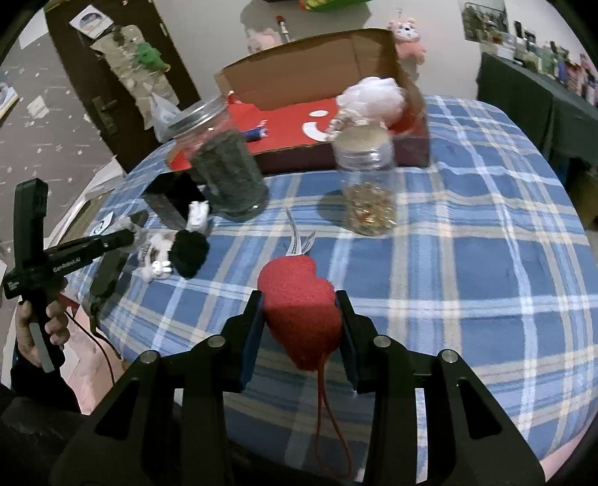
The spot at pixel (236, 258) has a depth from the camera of 8.4 in.
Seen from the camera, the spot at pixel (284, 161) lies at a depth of 9.9 in.
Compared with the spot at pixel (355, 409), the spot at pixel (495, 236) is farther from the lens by 1.2 in.
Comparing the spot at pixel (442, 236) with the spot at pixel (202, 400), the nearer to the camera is the spot at pixel (202, 400).
